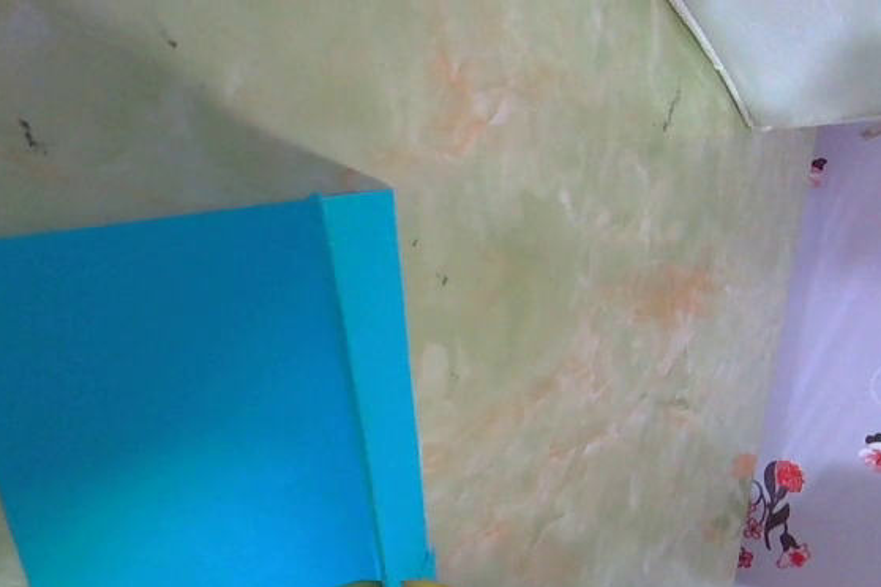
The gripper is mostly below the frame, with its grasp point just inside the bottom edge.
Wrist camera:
Compared with the jaws, is the teal paper at [187, 382] on the left or the right? Tell me briefly.
Left for the teal paper at [187, 382].
Need the vertical delta between the gripper's pointing axis and the teal paper at [187, 382] in tool coordinates. A rough figure will do. Answer in a sentence.
Shift 22 mm up to line up.
What forward advance puts the fingertips level with the teal paper at [187, 382]? A rough figure will do. Answer in a sentence.
That'd be 20 mm.
